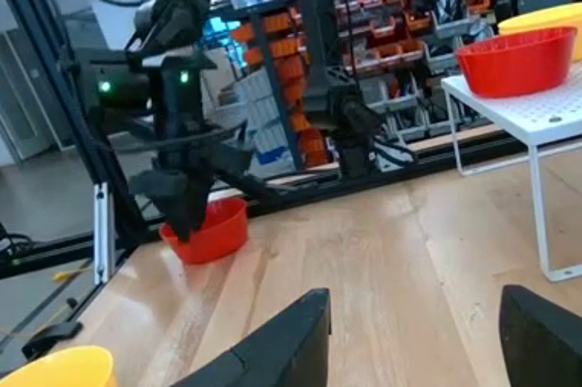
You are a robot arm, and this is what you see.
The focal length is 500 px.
### left or right: which way does the yellow bowl at (66, 380) go to reach the red bowl at (512, 65)?
right

### To bring the red bowl at (512, 65) over to the yellow bowl at (66, 380), does the robot need to move it down or up in the image?
down

